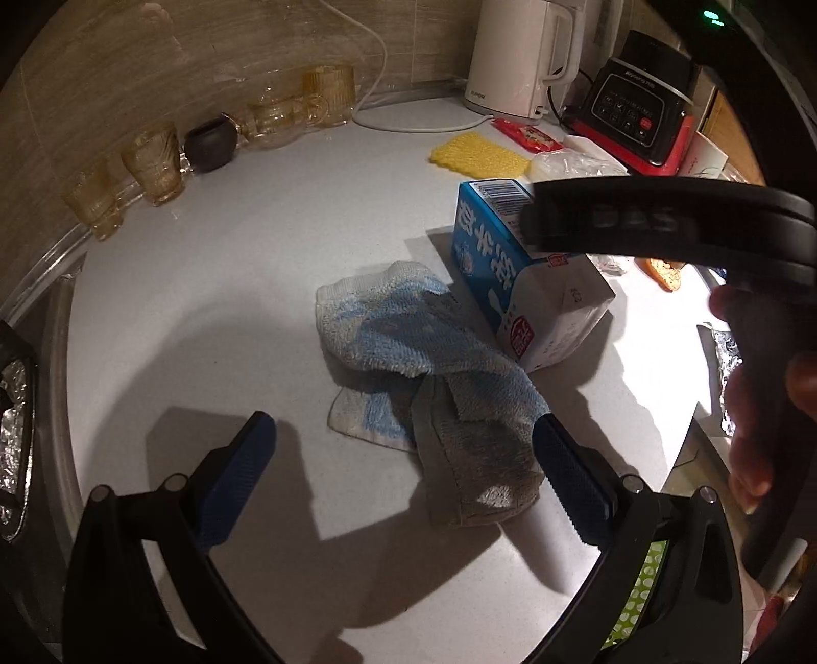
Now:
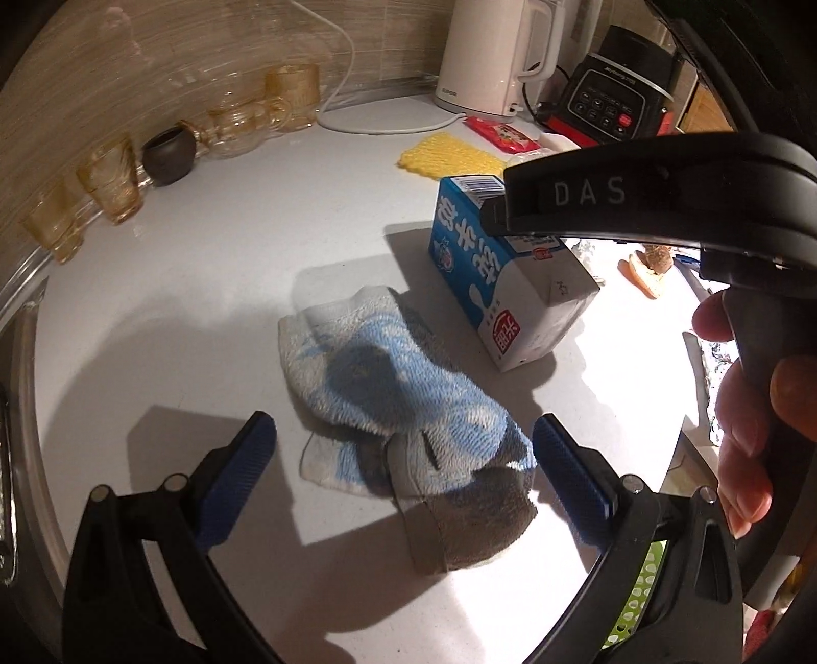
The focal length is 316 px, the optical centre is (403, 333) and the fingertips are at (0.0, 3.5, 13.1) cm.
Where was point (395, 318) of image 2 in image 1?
[424, 286]
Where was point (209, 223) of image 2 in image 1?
[250, 207]
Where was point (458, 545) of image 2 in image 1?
[473, 496]
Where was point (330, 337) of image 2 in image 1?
[364, 303]
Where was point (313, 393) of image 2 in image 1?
[347, 345]
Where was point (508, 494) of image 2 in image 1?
[522, 444]
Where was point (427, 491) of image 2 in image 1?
[446, 440]
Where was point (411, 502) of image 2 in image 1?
[431, 452]
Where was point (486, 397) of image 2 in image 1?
[503, 354]
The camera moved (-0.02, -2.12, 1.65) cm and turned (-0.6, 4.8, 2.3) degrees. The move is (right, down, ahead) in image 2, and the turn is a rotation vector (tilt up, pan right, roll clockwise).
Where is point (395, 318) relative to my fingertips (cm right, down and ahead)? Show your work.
In image 1: (424, 286)
Lens distortion: small
Without the rotation = (424, 286) rotated by (0.6, -4.8, -2.3) degrees = (396, 282)
Shift in y = 282 − 318 = -36 px
Pixels from centre = 282 − 333 = -51 px
Depth = (focal length × move down − pixels from centre × move ahead) ÷ shift = (316 × (-2.12) − (-51) × 1.65) ÷ (-36) = (-669.92 − (-84.15)) ÷ (-36) = -585.77 ÷ (-36) = 16.3 cm
Right of the camera = (x − centre x) × depth ÷ focal length = (395 − 403) × 16.3 ÷ 316 = -0.4 cm
Down from the camera = (y − centre y) × depth ÷ focal length = (318 − 333) × 16.3 ÷ 316 = -0.8 cm
From the fingertips = (right, down, depth) − fingertips = (-0.4, -0.8, 16.3) − (0.0, 3.5, 13.1) = (-0.4, -4.3, 3.2) cm
Is that point where the fingertips would close? no
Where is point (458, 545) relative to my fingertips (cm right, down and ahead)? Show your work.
In image 1: (473, 496)
Lens distortion: too large to triangulate
Depth by eye ≈ 11.6 cm
Right of the camera ≈ 2.5 cm
Down from the camera ≈ 9.5 cm
From the fingertips = (right, down, depth) − fingertips = (2.5, 9.5, 11.6) − (0.0, 3.5, 13.1) = (2.5, 6.0, -1.5) cm
Is that point where the fingertips would close? no
